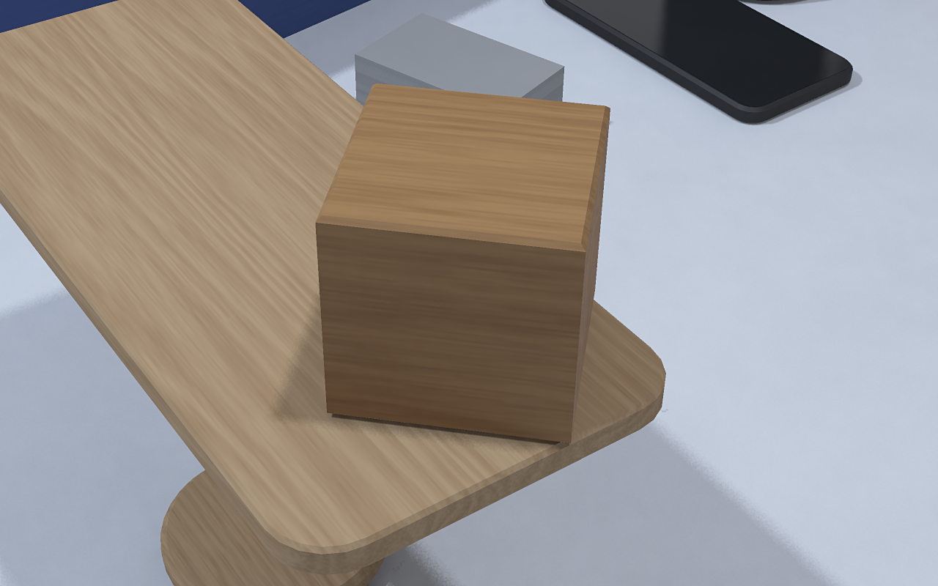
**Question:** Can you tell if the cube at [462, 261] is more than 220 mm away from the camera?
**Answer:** Yes

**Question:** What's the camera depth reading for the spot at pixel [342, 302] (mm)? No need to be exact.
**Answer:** 297 mm

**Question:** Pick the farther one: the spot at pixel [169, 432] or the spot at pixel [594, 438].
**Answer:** The spot at pixel [169, 432]

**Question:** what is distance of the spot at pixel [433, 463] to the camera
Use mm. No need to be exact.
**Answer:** 307 mm

